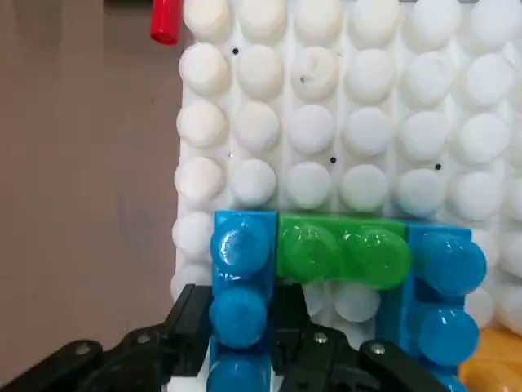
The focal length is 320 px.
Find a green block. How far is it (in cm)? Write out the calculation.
Pixel: (342, 250)
Opposite edges: (276, 244), (411, 256)
Size in the image = √((411 - 276)² + (256 - 244)²) = 136 px
True size ≈ 6.0 cm
Distance = focal length × true size / size in the image = 320 × 6.0 / 136 = 14.1 cm
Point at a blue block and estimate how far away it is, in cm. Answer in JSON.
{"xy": [237, 269], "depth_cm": 12.5}
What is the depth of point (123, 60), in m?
0.215
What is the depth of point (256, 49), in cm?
17.3
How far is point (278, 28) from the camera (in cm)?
17.5
